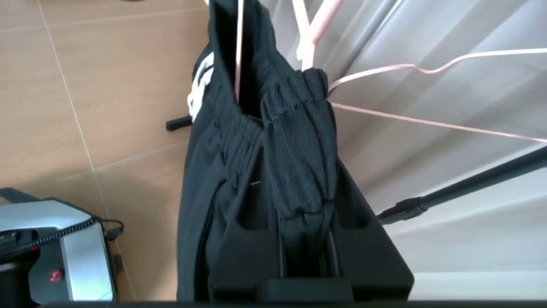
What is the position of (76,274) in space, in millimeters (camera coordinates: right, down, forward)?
(-543, 332, 750)

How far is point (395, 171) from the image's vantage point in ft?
2.738

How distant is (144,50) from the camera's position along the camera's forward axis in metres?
1.372

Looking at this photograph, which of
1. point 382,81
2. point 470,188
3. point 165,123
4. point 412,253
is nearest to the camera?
point 470,188

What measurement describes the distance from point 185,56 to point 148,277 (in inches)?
40.96

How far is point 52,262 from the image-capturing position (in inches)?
29.92

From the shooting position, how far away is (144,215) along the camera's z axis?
1081mm

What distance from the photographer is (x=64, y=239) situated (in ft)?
2.581

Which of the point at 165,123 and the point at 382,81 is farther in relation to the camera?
the point at 165,123

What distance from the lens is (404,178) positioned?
814mm

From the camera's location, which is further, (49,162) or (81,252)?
(49,162)

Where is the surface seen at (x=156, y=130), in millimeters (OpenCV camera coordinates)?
(-516, -107, 1227)

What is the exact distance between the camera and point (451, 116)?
60.8 centimetres

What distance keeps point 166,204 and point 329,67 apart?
81.7 centimetres

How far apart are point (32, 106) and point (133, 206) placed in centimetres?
60.9

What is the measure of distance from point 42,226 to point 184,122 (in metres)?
0.647

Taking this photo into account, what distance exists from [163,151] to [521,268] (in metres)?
1.227

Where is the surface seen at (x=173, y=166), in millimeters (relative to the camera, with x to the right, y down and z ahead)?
(-422, 52, 1180)

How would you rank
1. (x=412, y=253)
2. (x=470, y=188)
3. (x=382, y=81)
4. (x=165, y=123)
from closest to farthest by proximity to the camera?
(x=470, y=188)
(x=382, y=81)
(x=412, y=253)
(x=165, y=123)

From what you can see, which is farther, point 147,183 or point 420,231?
point 147,183

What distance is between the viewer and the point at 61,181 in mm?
1048

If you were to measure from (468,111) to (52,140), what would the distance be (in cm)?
140.6

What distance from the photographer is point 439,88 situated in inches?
23.86
